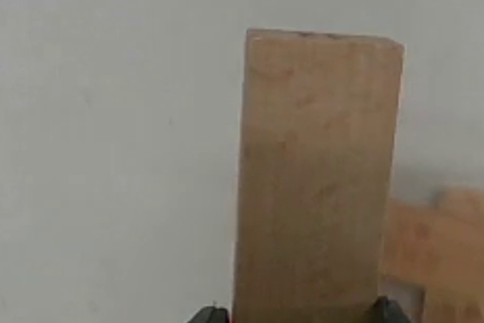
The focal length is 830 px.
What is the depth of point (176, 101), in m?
0.318
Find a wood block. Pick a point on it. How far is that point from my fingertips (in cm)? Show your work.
Where the fingertips would meet: pixel (302, 321), depth ≈ 14.9 cm
Wood block: pixel (320, 92), depth ≈ 13.2 cm
Ahead = object depth - fingertip depth = 13.2 - 14.9 = -1.7 cm
Right of the fingertips ≈ 0.3 cm
Down from the fingertips ≈ -3.9 cm
Distance = √(ahead² + right² + down²) = √((-1.7)² + 0.3² + (-3.9)²) = 4.3 cm
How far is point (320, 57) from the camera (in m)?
0.131
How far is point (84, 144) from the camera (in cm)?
32.9
